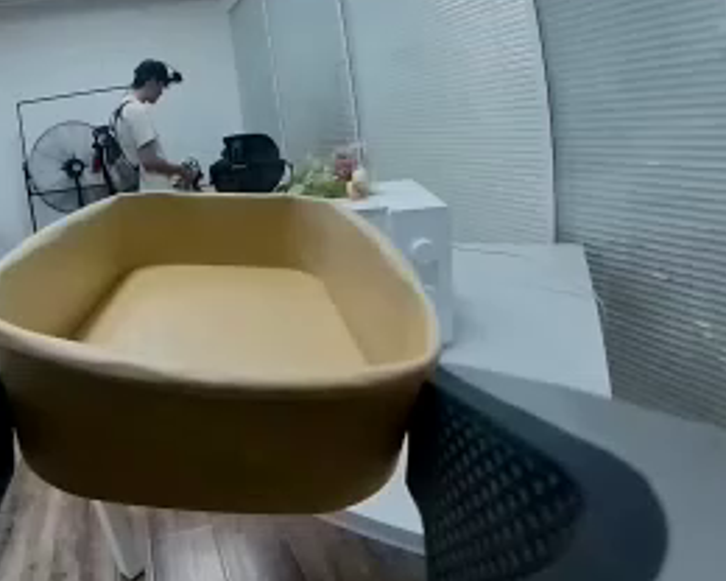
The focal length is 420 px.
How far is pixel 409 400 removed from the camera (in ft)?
0.256

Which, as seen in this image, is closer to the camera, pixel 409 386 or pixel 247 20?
pixel 409 386

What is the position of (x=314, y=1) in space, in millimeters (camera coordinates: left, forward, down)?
(191, 2192, -1725)

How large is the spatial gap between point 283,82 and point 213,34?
1591mm

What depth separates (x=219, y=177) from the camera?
2356 mm

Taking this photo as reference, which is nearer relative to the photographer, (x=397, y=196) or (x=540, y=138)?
(x=397, y=196)

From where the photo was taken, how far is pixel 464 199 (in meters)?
1.789

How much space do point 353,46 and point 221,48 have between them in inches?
99.57

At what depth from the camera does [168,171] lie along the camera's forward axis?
2201mm

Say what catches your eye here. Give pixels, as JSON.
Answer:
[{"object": "empty container", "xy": [208, 333]}]

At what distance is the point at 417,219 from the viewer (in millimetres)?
760

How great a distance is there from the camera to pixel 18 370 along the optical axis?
5.5 cm

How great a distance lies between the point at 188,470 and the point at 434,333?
5.1cm

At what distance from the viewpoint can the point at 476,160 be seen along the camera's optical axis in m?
1.652

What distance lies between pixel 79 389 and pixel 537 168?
1.564 m

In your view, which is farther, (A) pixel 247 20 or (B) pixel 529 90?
(A) pixel 247 20

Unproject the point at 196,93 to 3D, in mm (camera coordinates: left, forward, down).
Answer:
(1622, 3757, -1997)

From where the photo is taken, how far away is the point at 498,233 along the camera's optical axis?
1.686m
